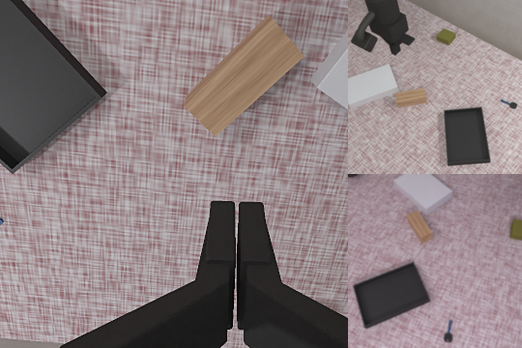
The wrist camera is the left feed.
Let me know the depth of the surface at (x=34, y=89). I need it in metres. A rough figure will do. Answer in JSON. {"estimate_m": 0.33}
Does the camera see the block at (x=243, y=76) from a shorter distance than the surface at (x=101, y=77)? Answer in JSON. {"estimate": true}
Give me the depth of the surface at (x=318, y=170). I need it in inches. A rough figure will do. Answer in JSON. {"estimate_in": 13}
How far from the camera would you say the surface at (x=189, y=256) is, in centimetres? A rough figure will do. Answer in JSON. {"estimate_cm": 39}
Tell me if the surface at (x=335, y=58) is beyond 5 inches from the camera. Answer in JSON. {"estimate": true}
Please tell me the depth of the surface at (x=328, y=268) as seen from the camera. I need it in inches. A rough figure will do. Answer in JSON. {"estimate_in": 15}
